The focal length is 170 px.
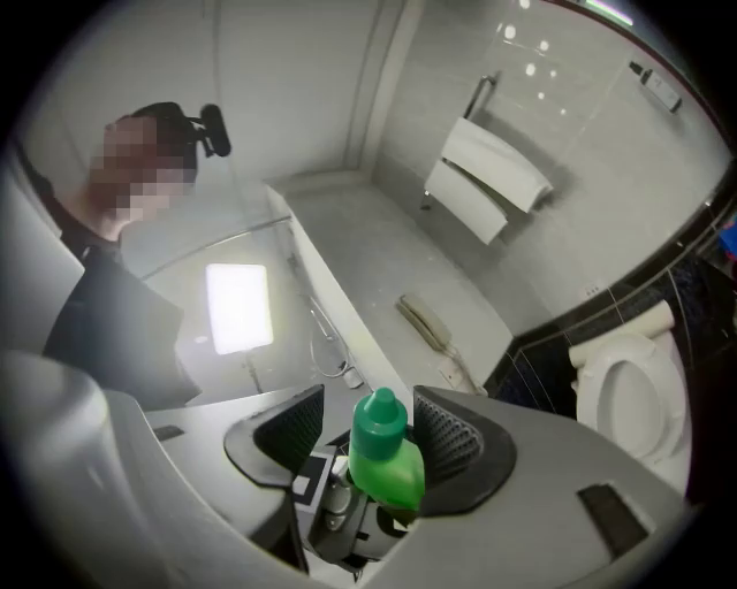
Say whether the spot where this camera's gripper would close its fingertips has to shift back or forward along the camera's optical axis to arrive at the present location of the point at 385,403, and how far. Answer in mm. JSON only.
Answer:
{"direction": "back", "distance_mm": 32}

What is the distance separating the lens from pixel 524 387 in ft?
1.85

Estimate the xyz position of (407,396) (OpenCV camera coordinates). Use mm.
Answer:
(113, 319, 503)

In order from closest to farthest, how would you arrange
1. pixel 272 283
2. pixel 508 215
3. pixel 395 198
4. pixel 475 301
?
pixel 508 215
pixel 475 301
pixel 395 198
pixel 272 283

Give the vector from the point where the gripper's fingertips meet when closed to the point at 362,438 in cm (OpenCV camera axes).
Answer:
(0.2, 1.9, -3.3)

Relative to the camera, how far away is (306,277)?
3.438ft

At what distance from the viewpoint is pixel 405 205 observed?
0.91m

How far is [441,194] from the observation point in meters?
0.63

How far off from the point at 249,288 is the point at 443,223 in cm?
99.5

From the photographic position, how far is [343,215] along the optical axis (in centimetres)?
79.9

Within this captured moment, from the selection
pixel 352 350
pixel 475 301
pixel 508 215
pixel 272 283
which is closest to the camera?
pixel 508 215

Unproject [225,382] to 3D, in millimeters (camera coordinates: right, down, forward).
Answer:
(-871, 517, 794)

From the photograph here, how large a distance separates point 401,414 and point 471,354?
2.089 ft

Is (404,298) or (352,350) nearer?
(404,298)

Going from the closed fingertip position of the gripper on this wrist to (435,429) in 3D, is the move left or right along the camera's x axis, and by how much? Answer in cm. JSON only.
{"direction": "right", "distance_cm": 4.1}

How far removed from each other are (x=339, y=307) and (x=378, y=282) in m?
0.20

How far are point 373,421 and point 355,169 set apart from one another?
1261 millimetres

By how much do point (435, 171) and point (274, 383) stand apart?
130.1 cm

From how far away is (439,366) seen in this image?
1.749 ft

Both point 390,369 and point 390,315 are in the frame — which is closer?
point 390,369

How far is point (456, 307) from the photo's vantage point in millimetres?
675

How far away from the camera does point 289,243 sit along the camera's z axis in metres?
1.07

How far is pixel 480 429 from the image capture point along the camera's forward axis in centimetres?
5.0

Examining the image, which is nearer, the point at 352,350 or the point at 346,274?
the point at 346,274

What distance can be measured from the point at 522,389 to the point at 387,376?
60.7 cm

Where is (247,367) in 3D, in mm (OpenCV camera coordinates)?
(-644, 372, 755)

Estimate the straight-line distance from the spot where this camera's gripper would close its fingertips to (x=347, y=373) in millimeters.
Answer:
903
